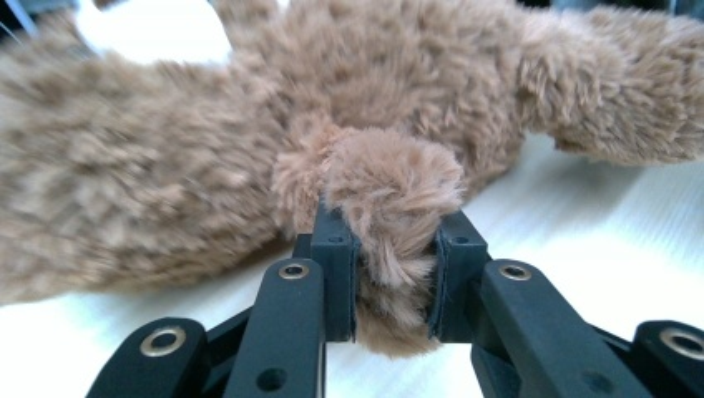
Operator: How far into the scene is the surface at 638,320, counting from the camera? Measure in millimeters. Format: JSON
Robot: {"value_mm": 162}
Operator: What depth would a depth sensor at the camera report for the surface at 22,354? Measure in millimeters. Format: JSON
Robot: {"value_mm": 159}
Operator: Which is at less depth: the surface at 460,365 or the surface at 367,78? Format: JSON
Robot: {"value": "surface at 460,365"}
